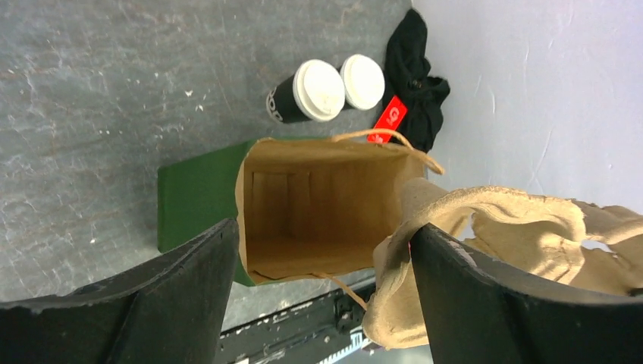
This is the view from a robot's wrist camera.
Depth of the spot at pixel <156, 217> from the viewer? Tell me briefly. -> The depth of the spot at pixel <156, 217> is 17.0 inches.
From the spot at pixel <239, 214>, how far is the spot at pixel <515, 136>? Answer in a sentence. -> As the crow flies, the spot at pixel <239, 214> to the spot at pixel <515, 136> is 28.2 inches.
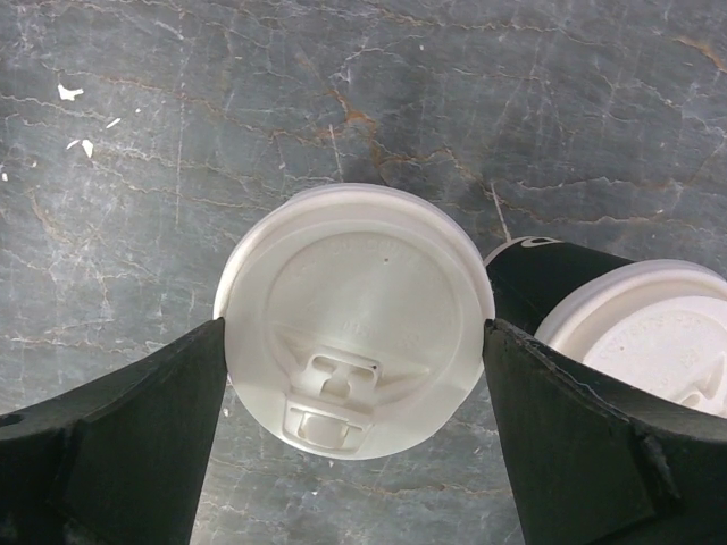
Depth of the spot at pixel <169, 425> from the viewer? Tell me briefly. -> The depth of the spot at pixel <169, 425> is 4.1 inches.
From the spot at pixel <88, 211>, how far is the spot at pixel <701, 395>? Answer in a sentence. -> As the crow flies, the spot at pixel <88, 211> to the spot at pixel <701, 395> is 10.8 inches.
